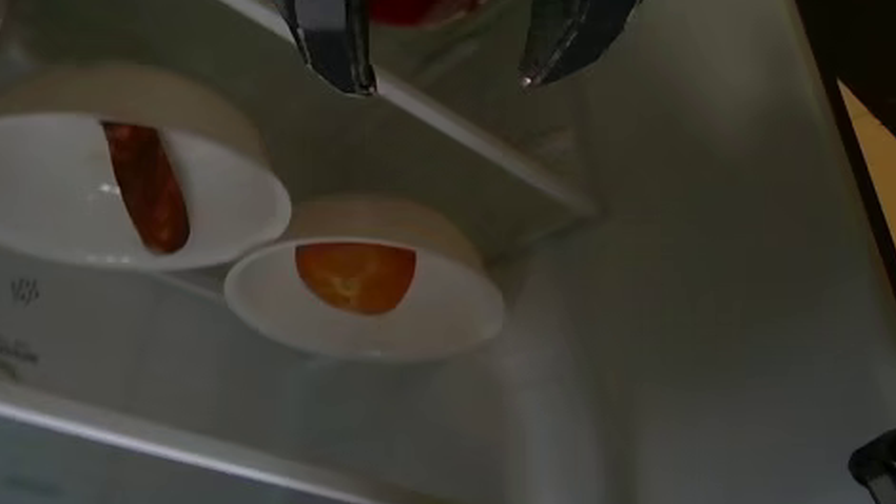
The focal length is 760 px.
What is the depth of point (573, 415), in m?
0.426
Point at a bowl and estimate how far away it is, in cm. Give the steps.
Location: (449, 309)
Opposite edges: (227, 277), (487, 277)
Apparent size = 487 - 227 = 260 px
Real size ~ 15.9 cm
Depth = focal length * real size / apparent size = 760 * 15.9 / 260 = 46.5 cm
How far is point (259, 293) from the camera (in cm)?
48.0
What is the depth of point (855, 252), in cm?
35.2
